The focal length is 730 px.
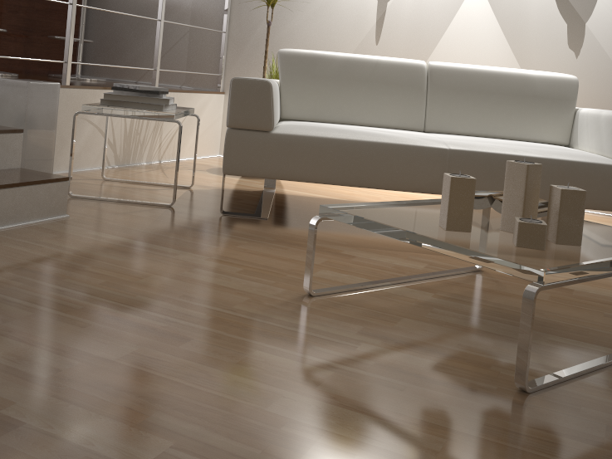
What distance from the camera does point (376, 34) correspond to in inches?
176

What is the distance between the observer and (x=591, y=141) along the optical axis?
10.6 feet

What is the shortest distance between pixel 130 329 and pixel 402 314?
0.72m

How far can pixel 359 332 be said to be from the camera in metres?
1.83

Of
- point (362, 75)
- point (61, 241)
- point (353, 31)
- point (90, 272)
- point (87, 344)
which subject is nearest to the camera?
point (87, 344)

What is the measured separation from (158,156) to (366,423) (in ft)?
10.9

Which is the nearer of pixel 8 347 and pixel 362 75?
pixel 8 347

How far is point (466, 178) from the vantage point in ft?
6.00

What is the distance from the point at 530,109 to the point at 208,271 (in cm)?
196

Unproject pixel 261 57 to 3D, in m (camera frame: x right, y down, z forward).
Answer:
(-0.30, -1.16, 4.83)

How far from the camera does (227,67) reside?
16.3 ft

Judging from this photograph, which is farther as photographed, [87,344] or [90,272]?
[90,272]

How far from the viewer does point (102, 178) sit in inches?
144

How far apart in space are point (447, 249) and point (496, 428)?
17.3 inches

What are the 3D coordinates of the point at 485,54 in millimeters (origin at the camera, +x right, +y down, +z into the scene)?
(1063, -1027, 4217)

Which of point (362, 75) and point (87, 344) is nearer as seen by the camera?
point (87, 344)

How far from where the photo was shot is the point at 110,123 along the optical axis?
13.0 feet

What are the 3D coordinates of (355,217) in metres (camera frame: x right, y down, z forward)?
(0.13, -0.03, 1.94)

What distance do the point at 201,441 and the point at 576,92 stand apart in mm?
2833

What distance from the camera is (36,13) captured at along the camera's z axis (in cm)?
492

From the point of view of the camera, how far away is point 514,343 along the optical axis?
6.13ft

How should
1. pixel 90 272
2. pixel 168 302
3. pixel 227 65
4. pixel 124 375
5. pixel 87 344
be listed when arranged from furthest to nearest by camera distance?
pixel 227 65
pixel 90 272
pixel 168 302
pixel 87 344
pixel 124 375

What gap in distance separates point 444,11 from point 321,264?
2459 mm
